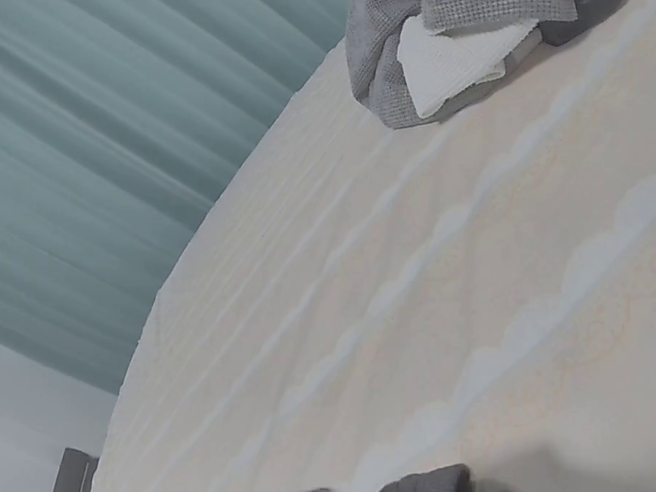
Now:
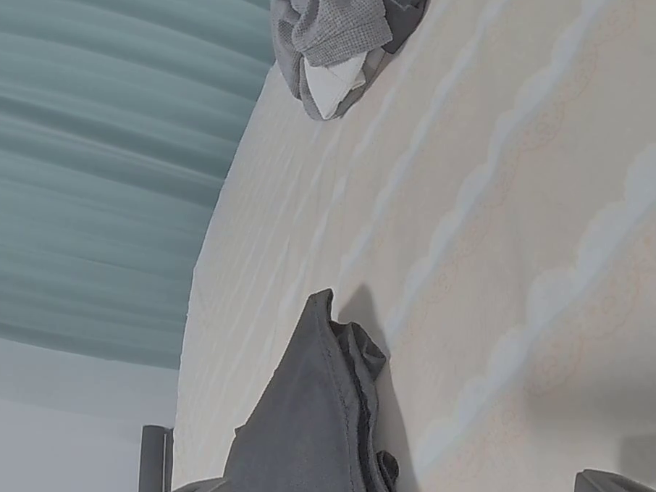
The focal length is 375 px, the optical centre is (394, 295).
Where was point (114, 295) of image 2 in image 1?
[66, 299]
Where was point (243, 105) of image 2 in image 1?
[251, 125]
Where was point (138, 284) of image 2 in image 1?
[94, 293]
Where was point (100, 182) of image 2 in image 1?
[79, 172]
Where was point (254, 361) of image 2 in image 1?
[223, 462]
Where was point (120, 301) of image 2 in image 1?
[71, 306]
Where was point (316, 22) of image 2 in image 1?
out of view
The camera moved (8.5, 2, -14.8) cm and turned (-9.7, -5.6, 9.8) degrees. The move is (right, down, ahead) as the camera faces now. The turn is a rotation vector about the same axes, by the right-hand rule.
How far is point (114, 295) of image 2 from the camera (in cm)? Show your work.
Match in image 1: (66, 299)
Lens distortion: too large to triangulate
Depth by eye ~ 191.4 cm
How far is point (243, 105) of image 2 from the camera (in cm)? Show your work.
Match in image 1: (251, 125)
Lens distortion: too large to triangulate
Depth by eye ~ 142.6 cm
